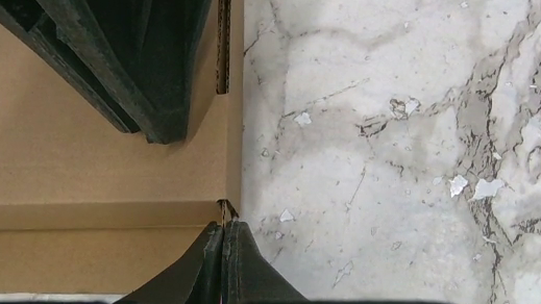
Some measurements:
Tell me the along-axis distance from the gripper's tips to the box at (x=34, y=198).
The box at (x=34, y=198): 0.009 metres.
Is the gripper's aim off the box at (x=34, y=198) by no more than 0.04 metres? Return a boolean.
false
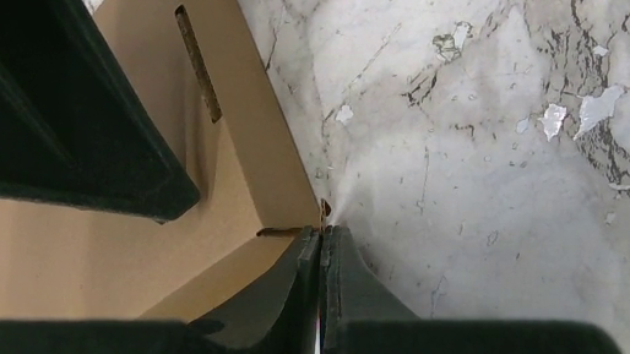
Tell me the along-axis distance from the gripper's tips to the box at (x=47, y=262).
The box at (x=47, y=262): 0.024 metres.
